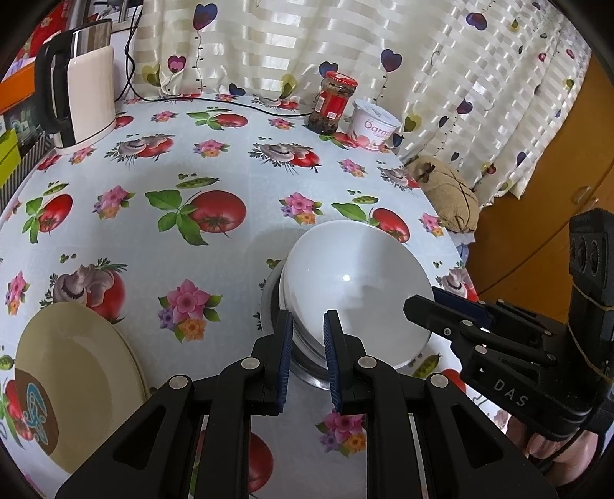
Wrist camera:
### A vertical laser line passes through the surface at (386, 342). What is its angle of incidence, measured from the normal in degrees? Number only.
47

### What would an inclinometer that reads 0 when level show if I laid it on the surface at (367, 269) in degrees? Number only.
50

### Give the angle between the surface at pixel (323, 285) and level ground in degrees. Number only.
37

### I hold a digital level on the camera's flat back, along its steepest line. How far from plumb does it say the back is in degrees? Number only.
50

